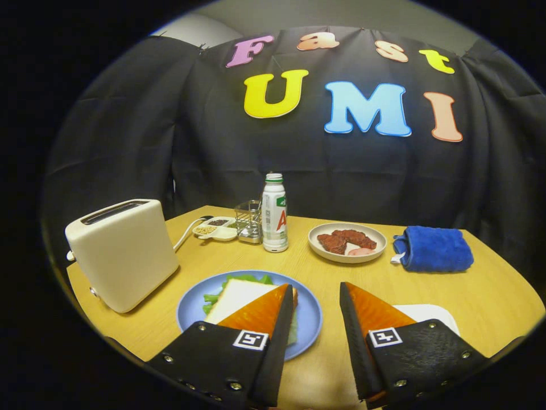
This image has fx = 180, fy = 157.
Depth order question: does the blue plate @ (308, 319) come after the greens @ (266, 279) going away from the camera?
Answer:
no
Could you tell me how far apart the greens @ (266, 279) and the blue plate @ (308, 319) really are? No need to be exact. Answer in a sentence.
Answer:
They're about 10 cm apart.
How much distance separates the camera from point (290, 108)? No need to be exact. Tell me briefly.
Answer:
70 cm, roughly.
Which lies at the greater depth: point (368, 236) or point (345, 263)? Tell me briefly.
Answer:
Probably point (368, 236).
